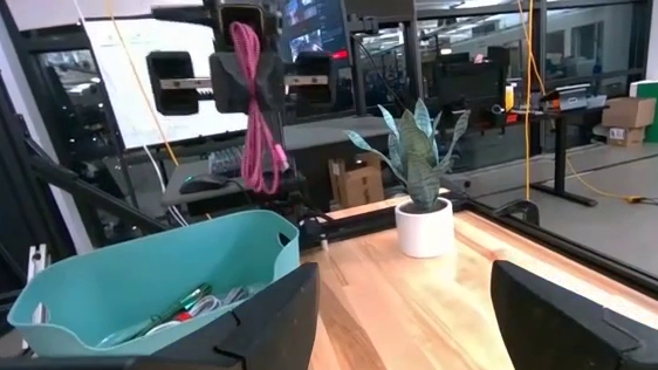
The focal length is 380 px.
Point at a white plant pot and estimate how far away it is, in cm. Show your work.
Position in the image: (425, 228)
Edge pixels: (397, 230), (453, 226)
Apparent size = sqrt((453 - 397)^2 + (230 - 226)^2) = 56 px
Real size: about 9.1 cm
Depth = focal length * real size / apparent size = 380 * 9.1 / 56 = 61.8 cm
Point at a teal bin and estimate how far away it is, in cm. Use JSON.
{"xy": [102, 290], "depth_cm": 46.5}
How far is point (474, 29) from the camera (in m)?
3.728
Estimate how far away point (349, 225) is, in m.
0.749
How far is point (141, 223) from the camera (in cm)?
60.0
